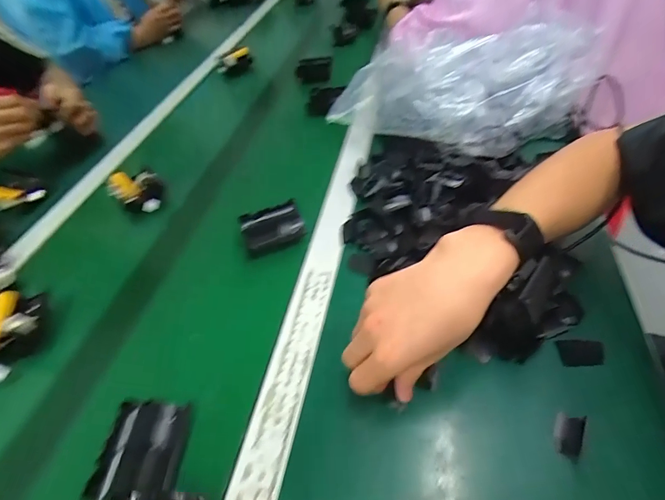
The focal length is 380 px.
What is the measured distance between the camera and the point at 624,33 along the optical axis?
63.3 centimetres

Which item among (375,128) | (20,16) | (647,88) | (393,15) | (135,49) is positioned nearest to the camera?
(375,128)

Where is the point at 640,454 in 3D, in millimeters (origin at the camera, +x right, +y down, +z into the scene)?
(236, 157, 290)

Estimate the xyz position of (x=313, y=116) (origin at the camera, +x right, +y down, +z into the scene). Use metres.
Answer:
(-0.035, -0.253, 0.716)

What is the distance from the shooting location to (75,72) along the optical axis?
1.079m

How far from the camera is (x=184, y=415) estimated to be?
13.47 inches

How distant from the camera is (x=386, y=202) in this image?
472 millimetres

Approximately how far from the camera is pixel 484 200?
0.438 m

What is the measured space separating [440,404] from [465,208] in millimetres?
214

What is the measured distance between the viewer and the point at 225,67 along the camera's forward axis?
88.9 centimetres

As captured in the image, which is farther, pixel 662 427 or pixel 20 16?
pixel 20 16

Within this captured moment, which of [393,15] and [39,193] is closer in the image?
[39,193]

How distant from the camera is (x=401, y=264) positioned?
0.412 metres

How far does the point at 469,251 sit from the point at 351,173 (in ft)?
1.142

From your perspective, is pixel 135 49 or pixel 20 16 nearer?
pixel 20 16

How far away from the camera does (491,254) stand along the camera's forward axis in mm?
280

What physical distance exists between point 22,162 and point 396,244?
77.1 cm

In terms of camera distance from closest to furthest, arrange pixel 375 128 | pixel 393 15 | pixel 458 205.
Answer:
pixel 458 205, pixel 375 128, pixel 393 15

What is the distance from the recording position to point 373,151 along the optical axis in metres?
0.579

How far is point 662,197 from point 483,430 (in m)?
0.237

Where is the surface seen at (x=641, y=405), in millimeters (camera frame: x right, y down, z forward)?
(251, 127, 307)

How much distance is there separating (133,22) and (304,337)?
1.222m

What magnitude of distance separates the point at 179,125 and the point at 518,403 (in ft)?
3.775
